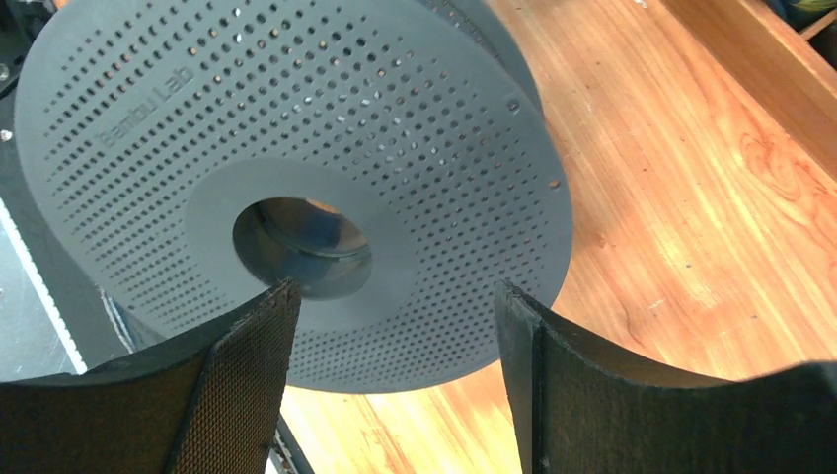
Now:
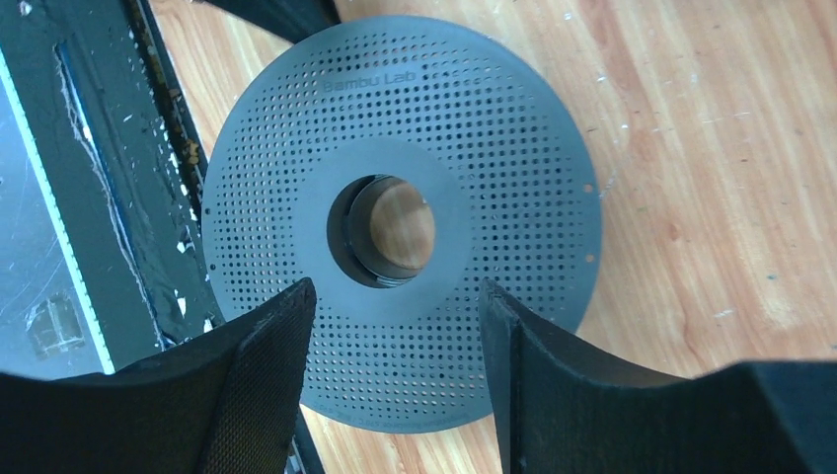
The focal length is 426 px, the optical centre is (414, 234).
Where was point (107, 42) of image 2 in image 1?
hidden
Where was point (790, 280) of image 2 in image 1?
[704, 266]
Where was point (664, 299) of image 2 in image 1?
[605, 300]
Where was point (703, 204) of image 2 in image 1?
[619, 213]
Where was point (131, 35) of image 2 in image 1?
hidden
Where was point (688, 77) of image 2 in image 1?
[584, 108]
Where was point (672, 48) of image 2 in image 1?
[566, 86]
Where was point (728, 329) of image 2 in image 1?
[664, 317]
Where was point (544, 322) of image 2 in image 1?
on the gripper
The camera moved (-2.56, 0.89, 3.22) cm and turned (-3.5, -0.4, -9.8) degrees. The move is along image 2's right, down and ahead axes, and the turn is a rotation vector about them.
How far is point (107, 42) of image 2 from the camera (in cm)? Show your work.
Same point in image 1: hidden, so can't triangulate
Depth ~ 31.4 cm
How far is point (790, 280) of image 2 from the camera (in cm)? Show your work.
Same point in image 1: (704, 266)
Lens distortion: small
With the camera's turn undone = (704, 266) rotated by (3.5, 0.4, 9.8) degrees = (699, 289)
Parallax in x = 699 - 790 = -91 px
Pixels from centre = 699 - 414 = 285 px
Depth = (focal length * move right - pixels from centre * move ahead) / parallax = (426 * (-2.56) - 285 * 3.22) / (-91) = (-1090.56 - 917.7) / (-91) = -2008.26 / (-91) = 22.1 cm
